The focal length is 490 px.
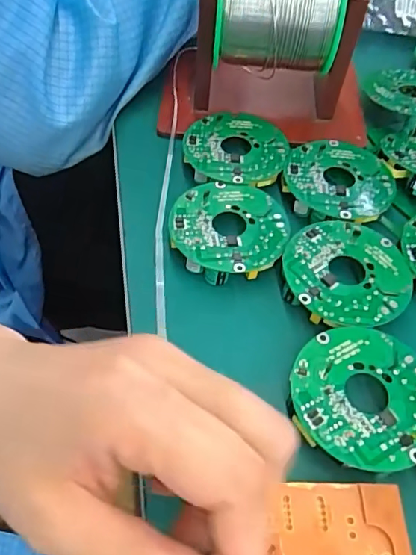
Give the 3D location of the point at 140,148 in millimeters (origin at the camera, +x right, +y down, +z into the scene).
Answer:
(-46, -87, 332)

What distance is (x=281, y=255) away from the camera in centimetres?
26.4

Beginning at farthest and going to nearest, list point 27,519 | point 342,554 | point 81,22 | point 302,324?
point 81,22 → point 302,324 → point 342,554 → point 27,519

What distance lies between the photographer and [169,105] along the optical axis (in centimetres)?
34.0

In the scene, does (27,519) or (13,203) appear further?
(13,203)

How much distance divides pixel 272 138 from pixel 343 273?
108mm

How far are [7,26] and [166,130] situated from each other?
11.3cm

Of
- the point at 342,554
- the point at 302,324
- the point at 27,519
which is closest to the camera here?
the point at 27,519

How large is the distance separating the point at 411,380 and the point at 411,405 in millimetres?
12

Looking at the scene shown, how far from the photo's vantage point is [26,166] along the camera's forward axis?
13.01 inches

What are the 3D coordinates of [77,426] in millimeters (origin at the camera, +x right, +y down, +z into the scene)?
(-35, 39, 128)

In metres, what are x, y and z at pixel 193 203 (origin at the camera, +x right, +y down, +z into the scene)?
(-0.008, -0.042, 0.282)

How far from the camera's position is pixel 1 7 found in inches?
10.61

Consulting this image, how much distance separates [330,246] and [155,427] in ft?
0.570

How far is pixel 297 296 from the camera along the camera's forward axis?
251 mm

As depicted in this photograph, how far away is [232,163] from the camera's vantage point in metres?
0.302

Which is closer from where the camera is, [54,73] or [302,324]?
[302,324]

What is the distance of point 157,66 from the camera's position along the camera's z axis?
1.112 ft

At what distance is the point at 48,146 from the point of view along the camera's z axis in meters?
0.312

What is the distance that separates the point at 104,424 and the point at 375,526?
12.2cm

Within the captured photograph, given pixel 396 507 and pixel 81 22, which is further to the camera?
pixel 81 22

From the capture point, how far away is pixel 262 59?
12.19 inches

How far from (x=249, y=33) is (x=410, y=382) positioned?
0.716ft
